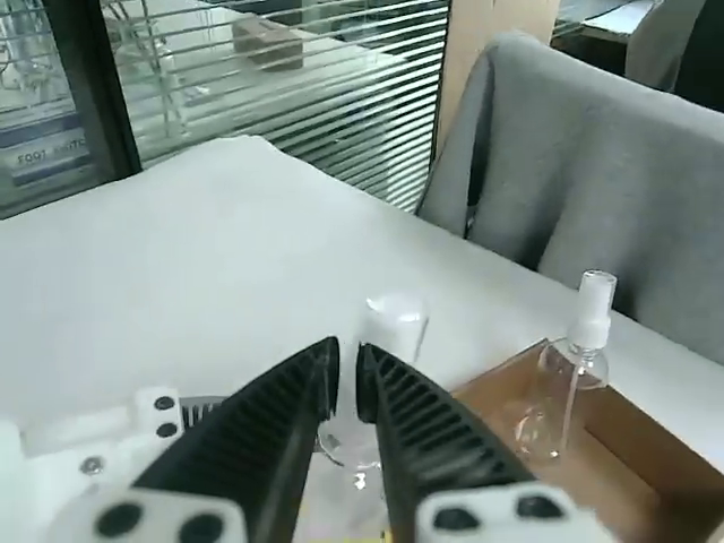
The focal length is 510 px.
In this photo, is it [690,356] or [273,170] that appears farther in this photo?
[273,170]

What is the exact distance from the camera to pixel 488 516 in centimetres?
7.3

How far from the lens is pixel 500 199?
21.49 inches

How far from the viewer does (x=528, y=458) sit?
0.354m

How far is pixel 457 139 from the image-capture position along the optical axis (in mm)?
565

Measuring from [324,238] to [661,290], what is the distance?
1.077 feet

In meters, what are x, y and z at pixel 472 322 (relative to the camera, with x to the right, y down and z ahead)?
(0.090, 0.046, 0.462)

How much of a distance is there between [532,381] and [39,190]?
62.1 centimetres

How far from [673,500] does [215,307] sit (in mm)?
383

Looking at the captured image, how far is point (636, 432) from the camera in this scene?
1.112 feet

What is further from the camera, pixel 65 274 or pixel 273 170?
pixel 273 170

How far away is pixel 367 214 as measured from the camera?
1.964ft

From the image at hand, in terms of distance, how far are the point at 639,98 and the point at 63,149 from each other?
2.087 feet

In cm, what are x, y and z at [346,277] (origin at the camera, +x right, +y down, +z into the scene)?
(-2.7, 0.6, 50.7)

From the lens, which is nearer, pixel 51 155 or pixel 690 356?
pixel 690 356

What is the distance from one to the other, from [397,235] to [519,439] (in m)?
0.268

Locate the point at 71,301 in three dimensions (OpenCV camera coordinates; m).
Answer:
(-0.274, 0.027, 0.465)

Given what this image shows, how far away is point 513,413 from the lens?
378 mm

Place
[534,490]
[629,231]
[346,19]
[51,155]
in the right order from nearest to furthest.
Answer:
[534,490] → [629,231] → [51,155] → [346,19]

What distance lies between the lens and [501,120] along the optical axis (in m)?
0.515

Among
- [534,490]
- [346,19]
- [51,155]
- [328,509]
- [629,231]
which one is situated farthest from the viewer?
[346,19]

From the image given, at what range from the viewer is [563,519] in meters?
0.073
